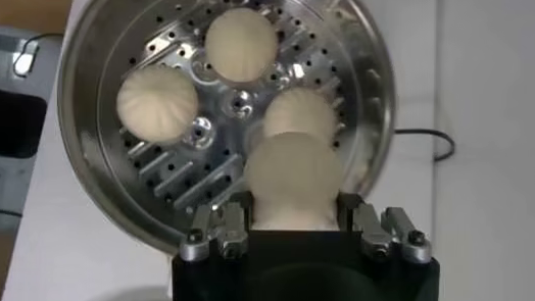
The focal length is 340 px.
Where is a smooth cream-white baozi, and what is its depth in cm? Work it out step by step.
Location: (157, 95)
Endpoints: (116, 103), (197, 103)
Size in the image = 197 - 116 = 81 px
Physical size ≈ 7.3 cm
Depth = focal length · physical size / size in the image = 340 · 7.3 / 81 = 30.6 cm
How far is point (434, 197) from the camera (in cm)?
53.8
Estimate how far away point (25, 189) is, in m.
0.890
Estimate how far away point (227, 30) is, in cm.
33.8
